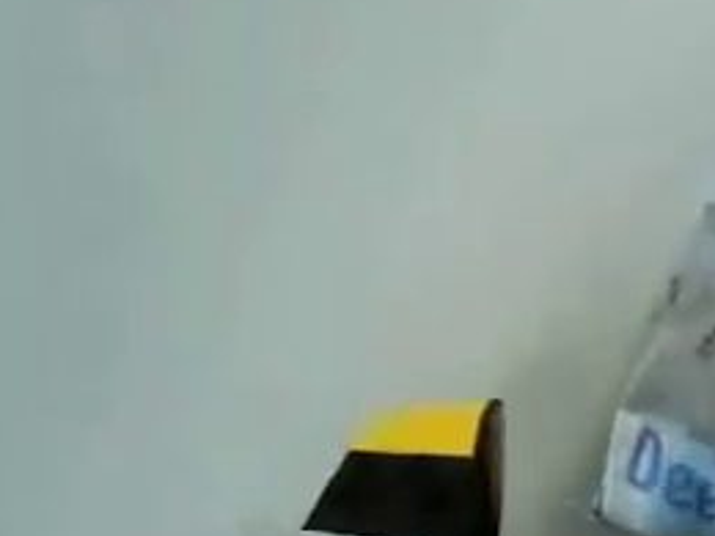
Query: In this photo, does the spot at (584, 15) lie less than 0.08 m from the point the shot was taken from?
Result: No
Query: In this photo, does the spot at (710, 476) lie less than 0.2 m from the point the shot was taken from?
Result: Yes
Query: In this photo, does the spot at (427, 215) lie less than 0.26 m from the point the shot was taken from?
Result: Yes
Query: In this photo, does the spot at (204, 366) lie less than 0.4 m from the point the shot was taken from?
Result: Yes
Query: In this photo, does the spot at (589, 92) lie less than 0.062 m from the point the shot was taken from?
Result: No
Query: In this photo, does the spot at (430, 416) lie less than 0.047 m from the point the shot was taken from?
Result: No
